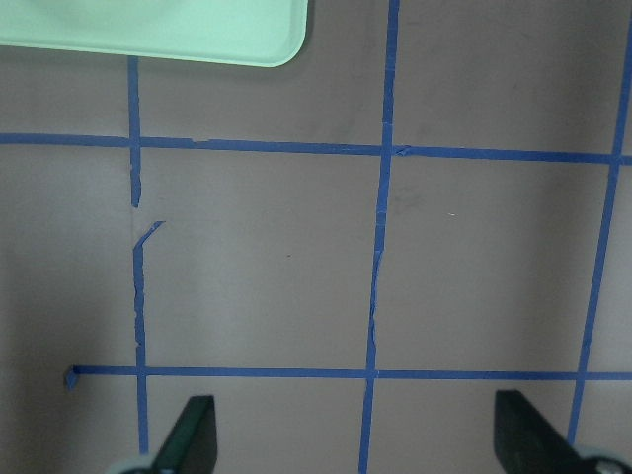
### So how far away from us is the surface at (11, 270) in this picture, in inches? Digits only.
18.0

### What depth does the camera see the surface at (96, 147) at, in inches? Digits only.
17.3

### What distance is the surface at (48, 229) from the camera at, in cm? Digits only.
45.2

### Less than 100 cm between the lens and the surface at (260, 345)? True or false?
true

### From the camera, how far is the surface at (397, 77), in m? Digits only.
0.439

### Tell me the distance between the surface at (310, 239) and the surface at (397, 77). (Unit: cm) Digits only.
17.8

